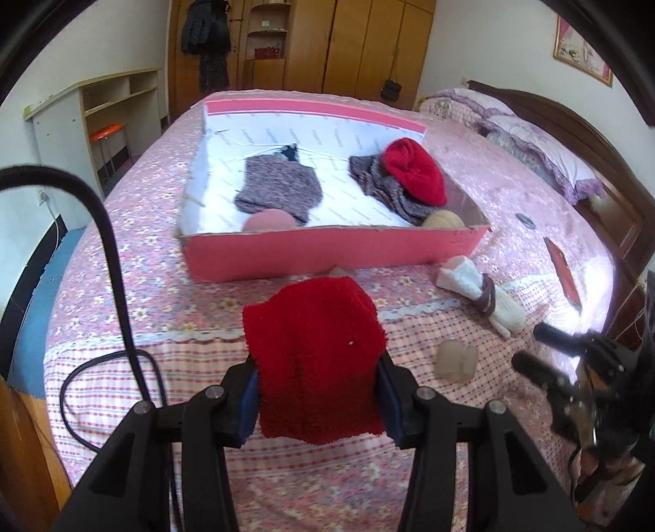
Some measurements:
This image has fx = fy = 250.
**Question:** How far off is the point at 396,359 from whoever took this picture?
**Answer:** 15.9 centimeters.

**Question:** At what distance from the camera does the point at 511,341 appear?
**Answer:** 17.7 centimeters.

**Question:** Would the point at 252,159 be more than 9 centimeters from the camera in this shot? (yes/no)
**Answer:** Yes.

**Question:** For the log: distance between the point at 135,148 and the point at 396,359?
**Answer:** 229.4 centimeters.

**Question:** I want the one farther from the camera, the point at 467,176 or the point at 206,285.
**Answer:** The point at 467,176.

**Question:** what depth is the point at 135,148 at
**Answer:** 144.3 centimeters.

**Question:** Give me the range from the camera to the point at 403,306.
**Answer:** 18.3 centimeters.

